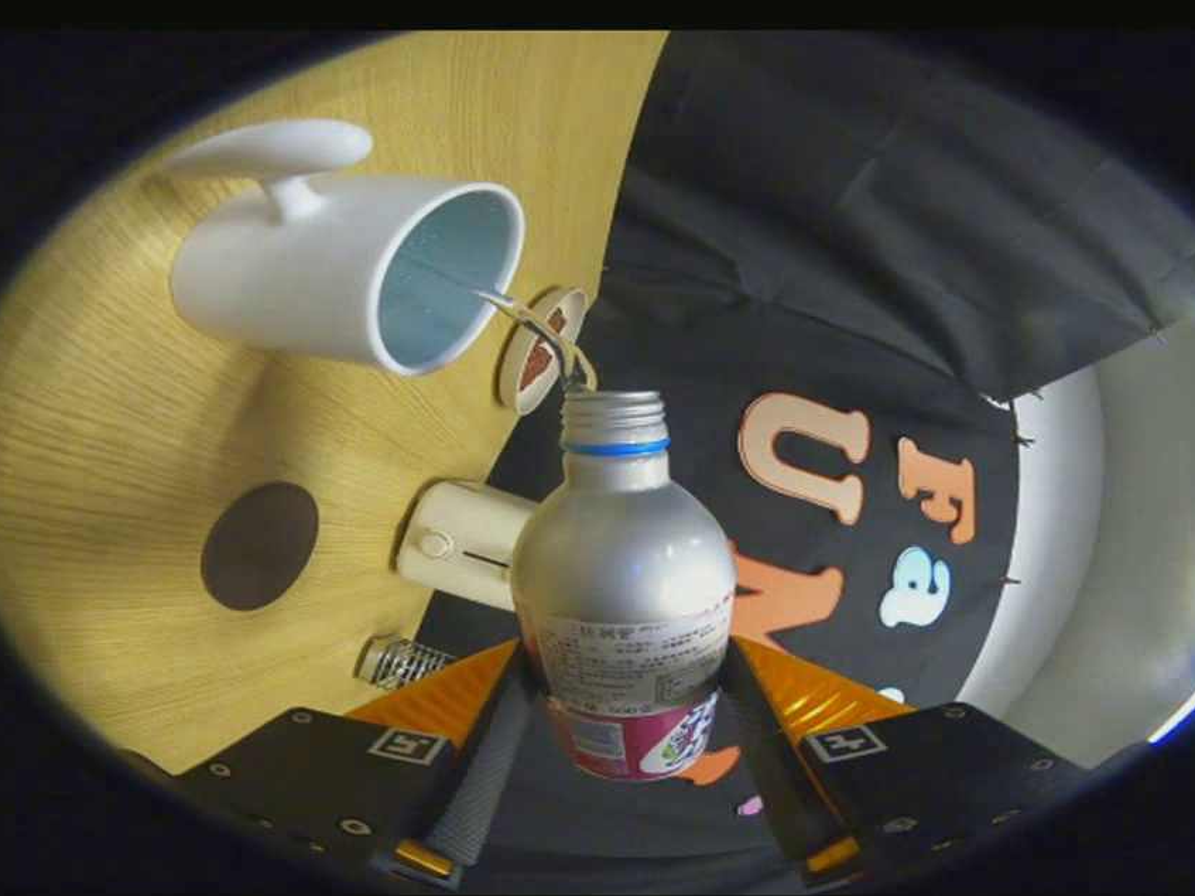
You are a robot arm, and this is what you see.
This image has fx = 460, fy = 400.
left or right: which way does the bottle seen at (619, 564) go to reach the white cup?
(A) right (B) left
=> B
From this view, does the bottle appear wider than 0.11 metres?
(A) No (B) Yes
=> A
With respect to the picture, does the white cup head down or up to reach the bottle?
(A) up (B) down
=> B
